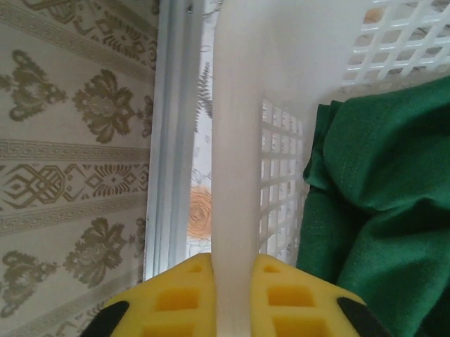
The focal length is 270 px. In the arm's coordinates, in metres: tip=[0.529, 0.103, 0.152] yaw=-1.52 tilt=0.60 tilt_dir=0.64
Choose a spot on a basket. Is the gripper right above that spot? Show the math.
Basket: pixel (235, 140)
Going straight down, the gripper lands at: (232, 268)
Offset right in the image ≈ 0.006 m
Offset up in the image ≈ 0.042 m
Image right, in the arm's axes = (cos(yaw), sin(yaw)) = (cos(-1.52), sin(-1.52)) = (0.051, -0.999)
Image up, in the arm's axes = (-sin(yaw), cos(yaw)) = (0.999, 0.051)
Move = offset right × image right + offset up × image up = 0.006 × (0.051, -0.999) + 0.042 × (0.999, 0.051) = (0.042, -0.004) m
New position = tip + move = (0.529, 0.103) + (0.042, -0.004) = (0.571, 0.099) m
Distance to move = √(0.042² + (-0.004)²) = 0.042 m
Lined up (within 0.02 m)? 0.042 ≥ 0.02, so no
